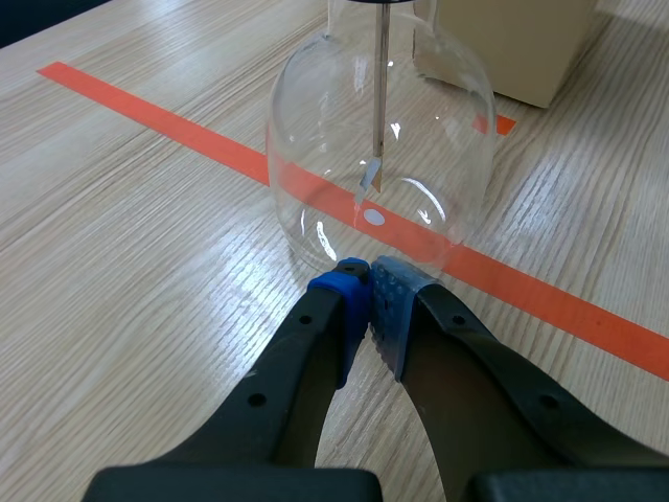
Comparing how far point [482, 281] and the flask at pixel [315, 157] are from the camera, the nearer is the flask at pixel [315, 157].
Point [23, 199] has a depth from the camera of 22.9 cm.
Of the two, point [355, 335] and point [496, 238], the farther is point [496, 238].
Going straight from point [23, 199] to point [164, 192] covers 8.0 cm.
